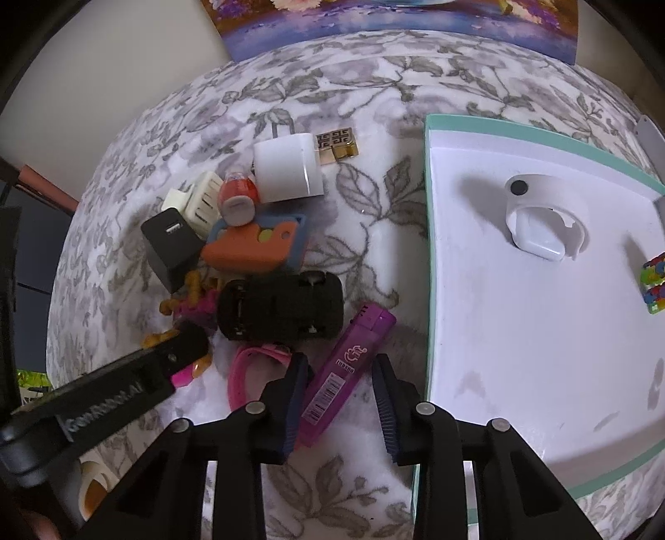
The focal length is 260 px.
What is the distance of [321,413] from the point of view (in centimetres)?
11.4

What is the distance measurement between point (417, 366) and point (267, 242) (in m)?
0.109

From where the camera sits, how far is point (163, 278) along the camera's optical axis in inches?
6.08

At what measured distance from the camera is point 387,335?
13.6 cm

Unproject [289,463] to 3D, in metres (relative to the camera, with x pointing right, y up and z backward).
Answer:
(-0.029, -0.105, -0.131)

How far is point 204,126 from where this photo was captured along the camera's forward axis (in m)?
0.241

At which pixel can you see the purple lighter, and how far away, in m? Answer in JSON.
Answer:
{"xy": [347, 368], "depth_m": 0.121}

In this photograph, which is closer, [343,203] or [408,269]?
[408,269]

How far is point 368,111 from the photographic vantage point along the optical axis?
0.577 feet

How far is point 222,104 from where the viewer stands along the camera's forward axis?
0.246 m

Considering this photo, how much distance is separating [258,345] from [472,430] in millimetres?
118

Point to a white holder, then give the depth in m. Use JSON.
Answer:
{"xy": [545, 220], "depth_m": 0.109}

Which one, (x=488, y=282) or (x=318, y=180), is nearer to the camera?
(x=488, y=282)

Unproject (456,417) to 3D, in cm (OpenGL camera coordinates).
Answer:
(6.4, -6.6, -11.4)

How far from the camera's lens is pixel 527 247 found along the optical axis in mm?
118

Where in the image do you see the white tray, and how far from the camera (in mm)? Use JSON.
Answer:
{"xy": [520, 353], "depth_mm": 112}

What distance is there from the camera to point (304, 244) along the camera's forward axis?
15.7cm

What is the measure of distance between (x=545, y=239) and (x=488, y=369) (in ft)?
0.275

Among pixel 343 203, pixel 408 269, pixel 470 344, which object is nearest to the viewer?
pixel 470 344

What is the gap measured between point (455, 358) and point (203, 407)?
169mm

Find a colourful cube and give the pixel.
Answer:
[656,287]
